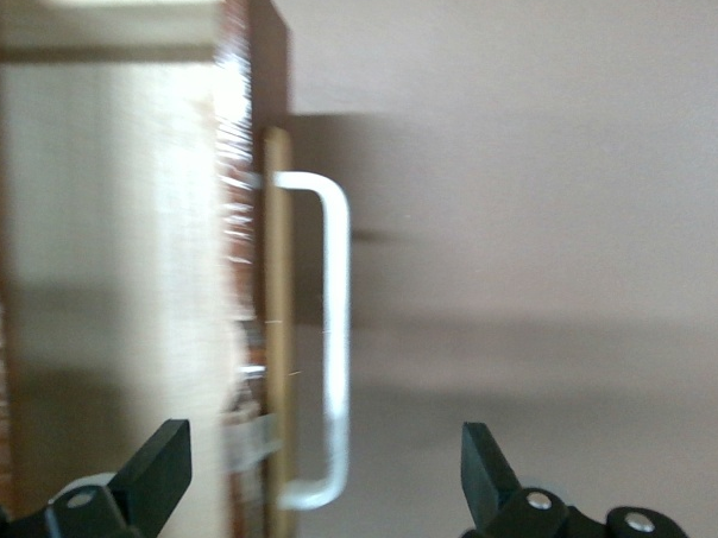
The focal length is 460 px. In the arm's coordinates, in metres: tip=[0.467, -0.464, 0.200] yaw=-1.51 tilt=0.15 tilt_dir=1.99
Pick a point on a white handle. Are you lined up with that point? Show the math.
White handle: pixel (320, 497)
Going straight down, the gripper lands at: (380, 299)
Error right in the image: about -0.017 m
Error up in the image: about -0.065 m
Image right, in the arm's axes = (cos(yaw), sin(yaw)) = (cos(-1.51), sin(-1.51)) = (0.061, -0.998)
Image up, in the arm's axes = (-sin(yaw), cos(yaw)) = (0.998, 0.061)
Move = error right * image right + error up * image up = -0.017 * (0.061, -0.998) + (-0.065) * (0.998, 0.061) = (-0.066, 0.013) m
Target = tip + move = (0.467, -0.464) + (-0.066, 0.013) = (0.401, -0.451) m
Distance to move = sqrt((-0.066)^2 + 0.013^2) = 0.067 m
Lined up (within 0.02 m)? 0.067 >= 0.02, so no
